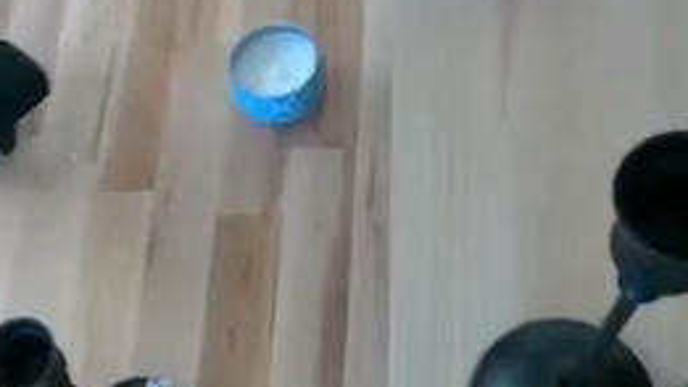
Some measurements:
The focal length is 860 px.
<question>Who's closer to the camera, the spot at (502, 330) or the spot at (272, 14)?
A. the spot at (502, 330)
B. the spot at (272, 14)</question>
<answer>A</answer>
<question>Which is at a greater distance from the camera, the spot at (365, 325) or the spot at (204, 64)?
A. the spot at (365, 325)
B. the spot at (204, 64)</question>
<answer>B</answer>
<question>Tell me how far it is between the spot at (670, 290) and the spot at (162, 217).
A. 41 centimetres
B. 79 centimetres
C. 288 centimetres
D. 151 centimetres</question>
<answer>A</answer>
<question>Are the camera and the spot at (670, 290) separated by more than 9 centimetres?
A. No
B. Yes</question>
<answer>B</answer>
